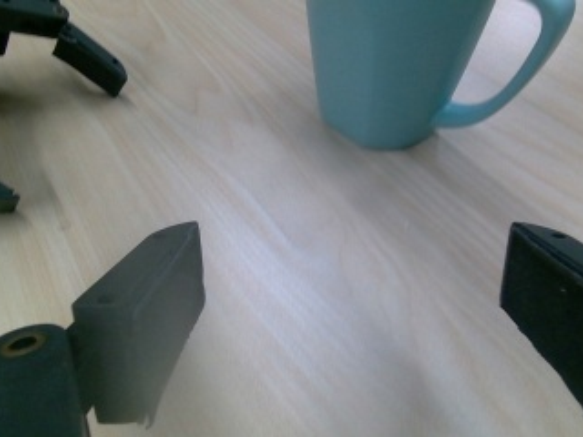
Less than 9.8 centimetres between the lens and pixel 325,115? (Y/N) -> N
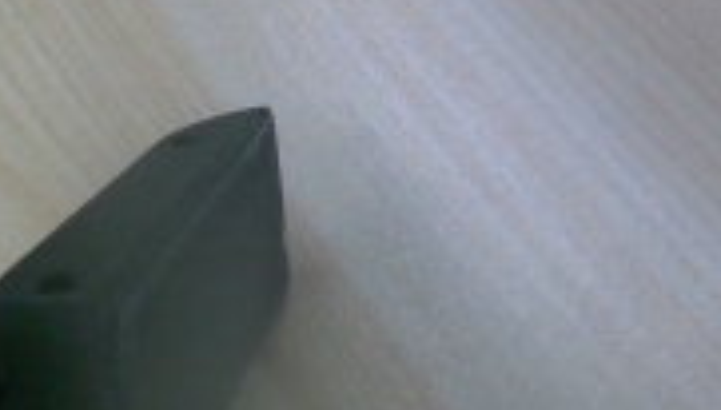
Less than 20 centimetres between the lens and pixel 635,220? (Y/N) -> Y
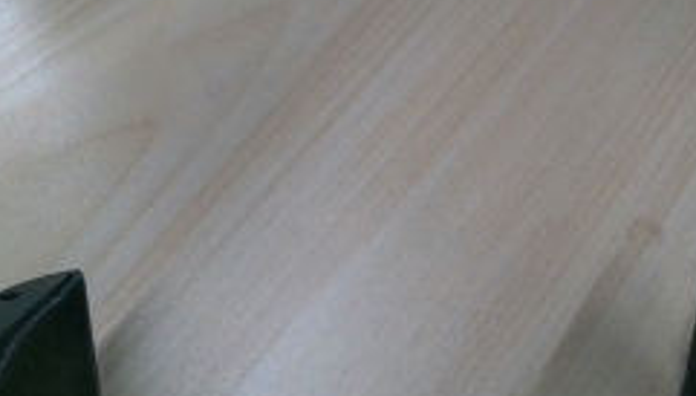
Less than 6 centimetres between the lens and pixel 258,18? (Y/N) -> N
